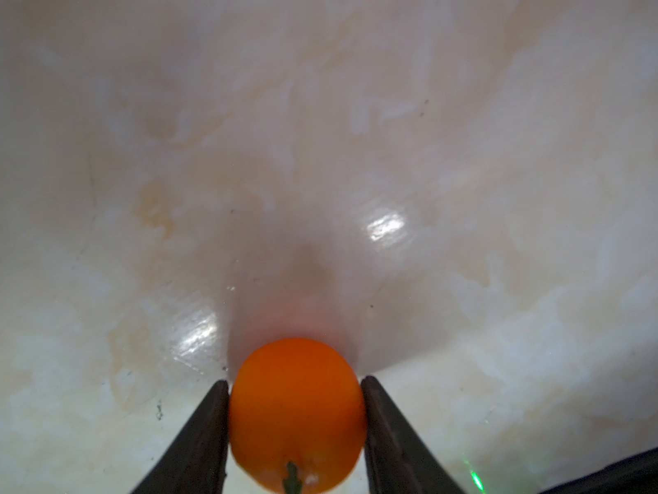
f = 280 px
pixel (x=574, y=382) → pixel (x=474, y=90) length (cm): 11.5
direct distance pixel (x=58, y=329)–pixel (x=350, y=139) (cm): 11.0
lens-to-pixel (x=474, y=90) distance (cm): 7.8
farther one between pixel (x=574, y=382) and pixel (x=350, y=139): pixel (x=574, y=382)
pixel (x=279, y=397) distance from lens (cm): 7.8
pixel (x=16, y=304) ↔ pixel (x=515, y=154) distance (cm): 16.0
